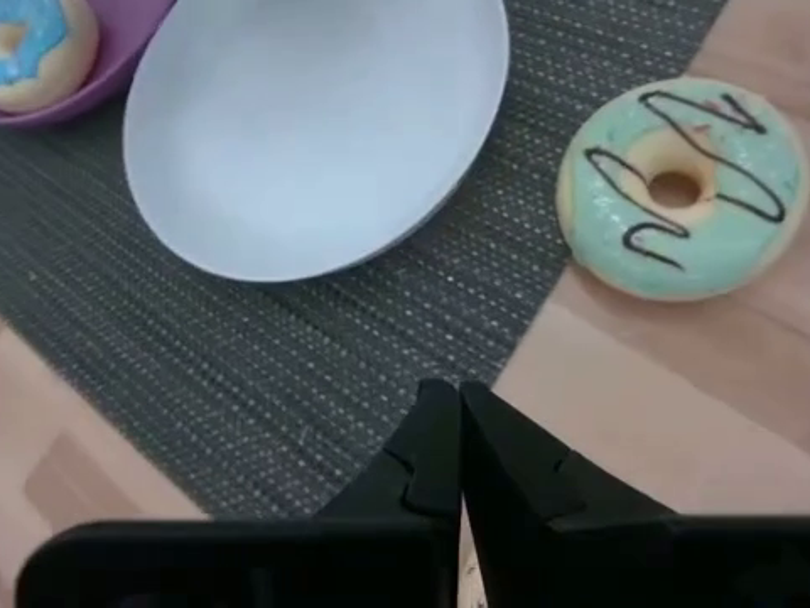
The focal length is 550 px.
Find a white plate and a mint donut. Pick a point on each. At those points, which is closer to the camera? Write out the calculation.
White plate: at (311, 108), depth ≈ 27.5 cm
Mint donut: at (691, 127), depth ≈ 19.3 cm
Comparison: 19.3 < 27.5
Answer: mint donut
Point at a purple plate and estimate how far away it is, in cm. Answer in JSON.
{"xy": [108, 76], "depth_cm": 28.9}
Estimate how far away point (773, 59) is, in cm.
21.8
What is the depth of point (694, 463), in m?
0.194
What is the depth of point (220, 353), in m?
0.262
